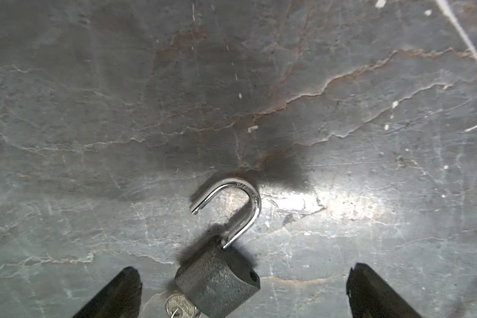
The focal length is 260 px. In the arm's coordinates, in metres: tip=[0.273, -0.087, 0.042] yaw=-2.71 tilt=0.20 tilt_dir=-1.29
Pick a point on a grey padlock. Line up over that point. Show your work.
Grey padlock: at (216, 287)
Where the gripper would land: (240, 228)
Gap right in the image ≈ -0.012 m
Gap up in the image ≈ -0.023 m
Image right, in the arm's axes = (cos(yaw), sin(yaw)) = (cos(-2.71), sin(-2.71)) = (-0.908, -0.418)
Image up, in the arm's axes = (-sin(yaw), cos(yaw)) = (0.418, -0.908)
Move = gap right × image right + gap up × image up = -0.012 × (-0.908, -0.418) + (-0.023) × (0.418, -0.908) = (0.001, 0.026) m
Target = tip + move = (0.273, -0.087) + (0.001, 0.026) = (0.274, -0.061) m
Length of the move = √(0.001² + 0.026²) = 0.026 m
Lined up before the move (within 0.02 m)? 0.026 ≥ 0.02, so no
